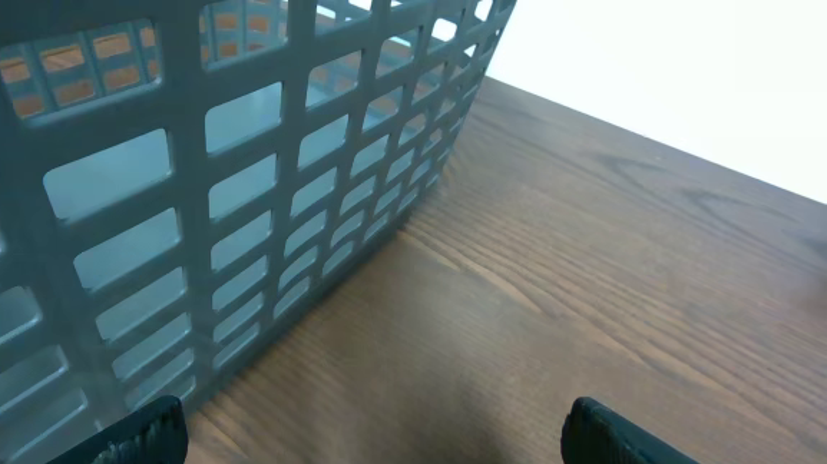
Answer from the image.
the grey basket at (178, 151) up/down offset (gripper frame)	4.7 cm up
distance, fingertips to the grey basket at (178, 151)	7.4 cm
